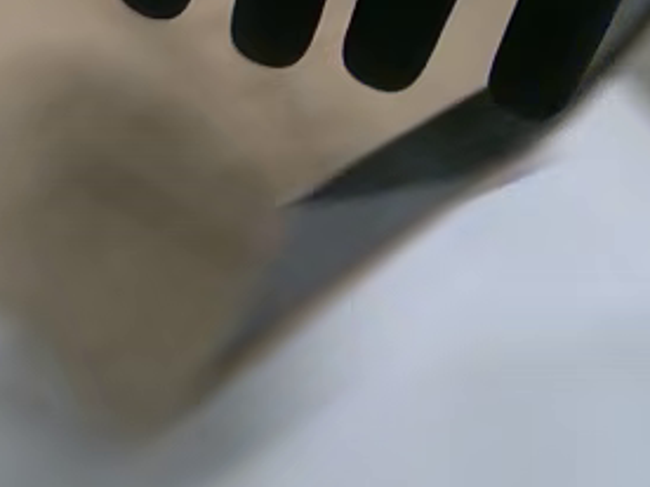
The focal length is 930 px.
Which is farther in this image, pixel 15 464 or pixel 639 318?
pixel 639 318

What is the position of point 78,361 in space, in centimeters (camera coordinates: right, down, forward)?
(-6.4, 3.1, 23.5)

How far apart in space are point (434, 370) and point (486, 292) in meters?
0.06

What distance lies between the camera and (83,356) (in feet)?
0.78

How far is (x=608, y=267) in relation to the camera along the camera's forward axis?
44.4cm

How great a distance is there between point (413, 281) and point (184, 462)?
13.2 cm

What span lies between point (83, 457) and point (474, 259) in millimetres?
199

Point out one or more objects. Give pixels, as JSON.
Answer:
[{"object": "trousers", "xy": [83, 243]}]

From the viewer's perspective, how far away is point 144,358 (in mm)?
249

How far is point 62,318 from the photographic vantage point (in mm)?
239

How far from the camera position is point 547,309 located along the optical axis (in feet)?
1.28

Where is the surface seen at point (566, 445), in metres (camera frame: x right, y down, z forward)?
(0.083, 0.071, 0.343)

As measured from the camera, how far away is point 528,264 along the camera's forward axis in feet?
1.31

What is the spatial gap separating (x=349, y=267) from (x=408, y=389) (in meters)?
0.05

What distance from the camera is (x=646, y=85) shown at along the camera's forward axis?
2.076ft

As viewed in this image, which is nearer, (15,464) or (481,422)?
(15,464)

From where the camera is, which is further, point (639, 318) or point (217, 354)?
point (639, 318)

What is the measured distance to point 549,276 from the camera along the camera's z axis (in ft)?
1.33
